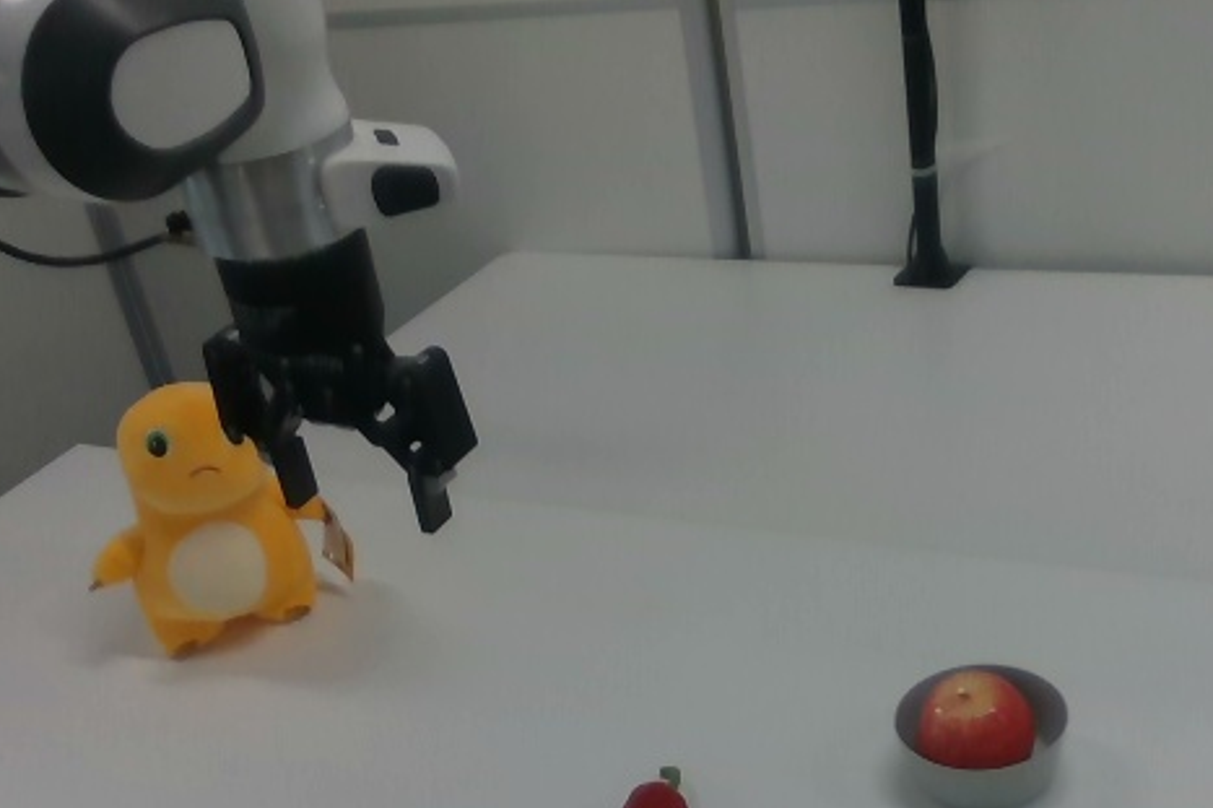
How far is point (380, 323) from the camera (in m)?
0.81
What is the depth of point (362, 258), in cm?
78.5
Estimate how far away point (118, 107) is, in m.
0.63
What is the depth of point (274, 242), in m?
0.74
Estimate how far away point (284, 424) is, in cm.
84.8
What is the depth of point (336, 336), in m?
0.78
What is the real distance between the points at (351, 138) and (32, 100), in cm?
17.2
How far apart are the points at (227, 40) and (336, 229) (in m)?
0.11
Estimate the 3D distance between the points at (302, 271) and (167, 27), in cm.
14.8
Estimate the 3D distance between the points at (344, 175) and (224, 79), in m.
0.09
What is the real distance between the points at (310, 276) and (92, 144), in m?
0.14
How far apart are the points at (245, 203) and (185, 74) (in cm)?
8.9
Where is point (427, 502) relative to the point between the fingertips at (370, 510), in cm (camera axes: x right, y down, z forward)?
3.8, -0.2, -3.6
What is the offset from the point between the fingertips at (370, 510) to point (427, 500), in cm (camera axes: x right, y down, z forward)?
3.8, -0.3, -3.7
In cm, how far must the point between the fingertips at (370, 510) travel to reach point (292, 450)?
5.5
